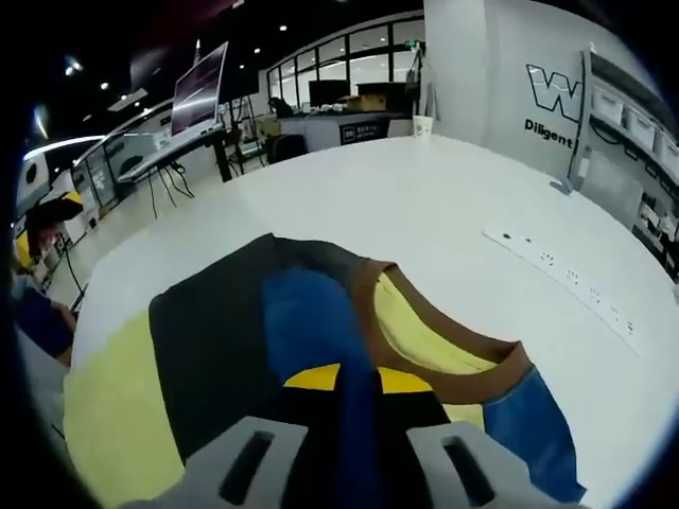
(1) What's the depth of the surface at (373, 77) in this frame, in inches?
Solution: 68.8 inches.
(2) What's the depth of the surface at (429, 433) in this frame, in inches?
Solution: 2.3 inches.
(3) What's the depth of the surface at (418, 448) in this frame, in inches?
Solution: 2.0 inches.
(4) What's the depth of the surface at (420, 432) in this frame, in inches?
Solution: 2.3 inches.
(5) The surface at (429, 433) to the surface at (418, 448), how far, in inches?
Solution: 0.3 inches.
